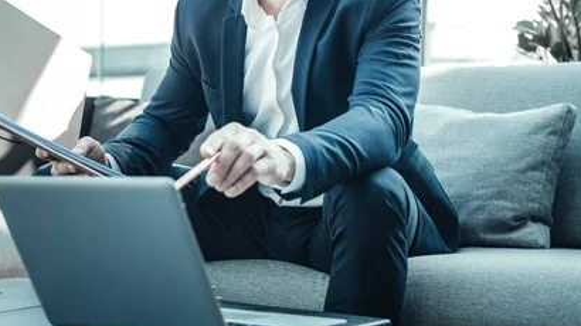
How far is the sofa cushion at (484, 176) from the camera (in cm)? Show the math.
Opposite edges: (413, 134), (571, 134)
True size ≈ 32.5 cm
Size in pixels = 571 − 413 = 158 px
Focal length ≈ 1050 px
Distance from the camera = focal length × true size / size in pixels = 1050 × 32.5 / 158 = 216.0 cm
